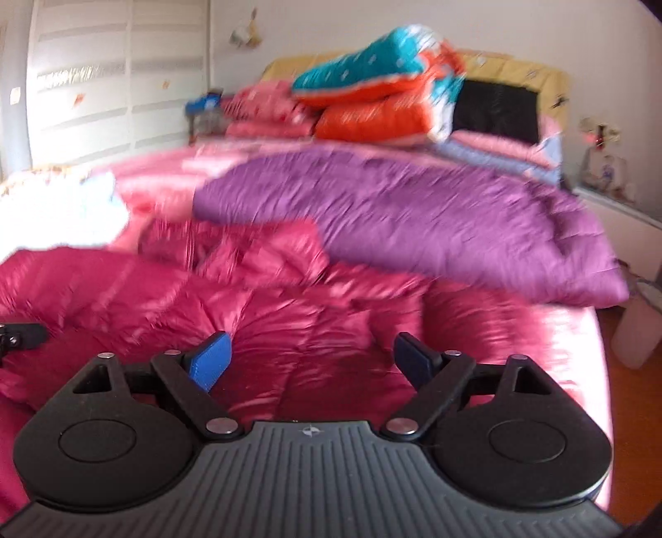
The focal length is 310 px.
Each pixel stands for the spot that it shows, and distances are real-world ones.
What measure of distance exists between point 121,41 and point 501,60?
8.074ft

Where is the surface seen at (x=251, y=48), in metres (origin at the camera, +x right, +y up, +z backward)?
(-0.495, 1.644, -1.863)

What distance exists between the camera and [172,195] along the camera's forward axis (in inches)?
20.96

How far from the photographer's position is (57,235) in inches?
11.11

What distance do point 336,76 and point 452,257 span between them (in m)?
1.05

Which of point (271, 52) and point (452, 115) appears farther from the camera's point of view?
point (271, 52)

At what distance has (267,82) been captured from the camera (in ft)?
4.69

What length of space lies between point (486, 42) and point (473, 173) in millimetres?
1300

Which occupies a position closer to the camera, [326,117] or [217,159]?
[217,159]

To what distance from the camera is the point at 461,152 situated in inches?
38.39

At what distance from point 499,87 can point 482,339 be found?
1219mm

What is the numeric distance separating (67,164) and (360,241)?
2.25 metres

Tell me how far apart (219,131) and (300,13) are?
41.04 inches

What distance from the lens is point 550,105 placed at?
904 millimetres

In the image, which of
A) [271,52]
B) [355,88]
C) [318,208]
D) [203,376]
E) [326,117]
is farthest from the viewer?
[271,52]

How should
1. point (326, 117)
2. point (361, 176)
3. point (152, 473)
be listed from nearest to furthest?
1. point (152, 473)
2. point (361, 176)
3. point (326, 117)

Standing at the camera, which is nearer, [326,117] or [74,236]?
[74,236]

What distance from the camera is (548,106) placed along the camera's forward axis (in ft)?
2.98

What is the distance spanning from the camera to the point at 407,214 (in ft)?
0.91

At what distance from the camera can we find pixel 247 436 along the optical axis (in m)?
0.06

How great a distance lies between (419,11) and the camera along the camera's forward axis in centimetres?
115.0

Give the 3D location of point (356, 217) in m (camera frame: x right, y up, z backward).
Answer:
(0.036, 0.044, -0.276)

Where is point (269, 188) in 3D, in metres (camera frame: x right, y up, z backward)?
(-0.053, 0.086, -0.332)
